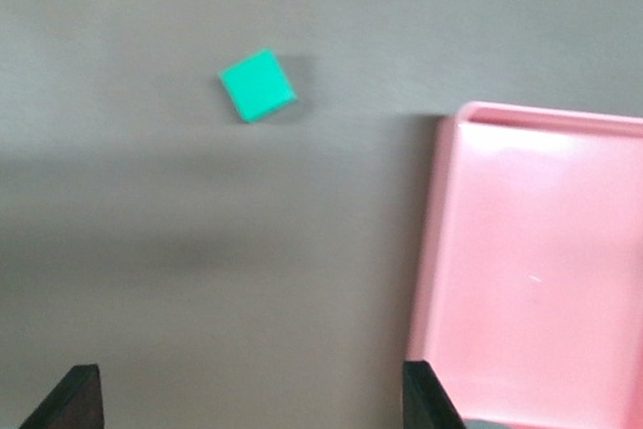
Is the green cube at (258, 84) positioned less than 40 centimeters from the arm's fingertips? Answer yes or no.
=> Yes.
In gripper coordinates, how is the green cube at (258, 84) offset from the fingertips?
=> Left: 1.0 centimeters, up: 11.2 centimeters, forward: 29.3 centimeters.
